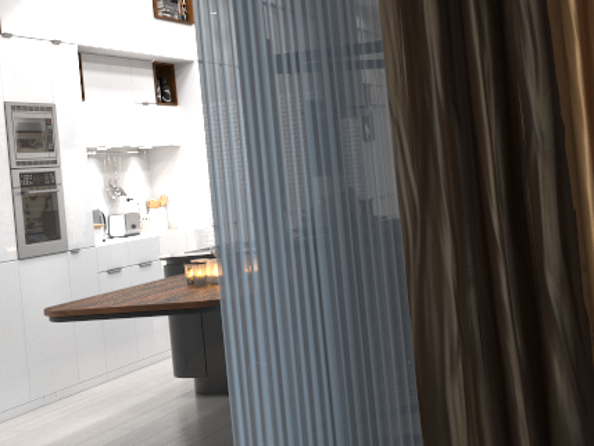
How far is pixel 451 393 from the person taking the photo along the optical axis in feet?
9.11

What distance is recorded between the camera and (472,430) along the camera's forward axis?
2792 mm

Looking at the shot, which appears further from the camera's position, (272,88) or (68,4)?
(68,4)

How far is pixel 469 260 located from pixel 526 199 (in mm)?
193

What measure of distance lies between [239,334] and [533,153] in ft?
2.89

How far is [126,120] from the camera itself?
980 cm

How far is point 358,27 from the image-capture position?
9.79 feet

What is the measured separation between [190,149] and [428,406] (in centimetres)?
805

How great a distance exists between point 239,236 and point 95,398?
528 cm

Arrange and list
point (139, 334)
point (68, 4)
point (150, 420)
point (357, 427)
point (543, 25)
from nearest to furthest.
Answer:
point (543, 25) < point (357, 427) < point (150, 420) < point (68, 4) < point (139, 334)

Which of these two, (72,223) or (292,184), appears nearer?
(292,184)

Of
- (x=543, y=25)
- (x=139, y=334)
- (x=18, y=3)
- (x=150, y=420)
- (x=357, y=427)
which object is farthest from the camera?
(x=139, y=334)

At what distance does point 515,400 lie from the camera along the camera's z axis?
2758 millimetres

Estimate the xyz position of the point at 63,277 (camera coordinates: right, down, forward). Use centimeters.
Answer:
(-157, 36, 835)

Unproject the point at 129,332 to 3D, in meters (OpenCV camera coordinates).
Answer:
(-1.23, 0.80, 9.16)

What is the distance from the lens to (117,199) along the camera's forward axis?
10227 millimetres

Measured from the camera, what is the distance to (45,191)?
26.6ft

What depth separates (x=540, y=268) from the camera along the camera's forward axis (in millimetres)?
2770

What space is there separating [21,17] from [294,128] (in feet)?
17.9

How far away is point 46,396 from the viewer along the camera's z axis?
26.5 ft

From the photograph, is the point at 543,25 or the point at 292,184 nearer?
the point at 543,25

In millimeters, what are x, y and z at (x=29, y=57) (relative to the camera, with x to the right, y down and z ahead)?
(-1767, -1095, 8137)

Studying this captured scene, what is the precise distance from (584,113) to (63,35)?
638 centimetres
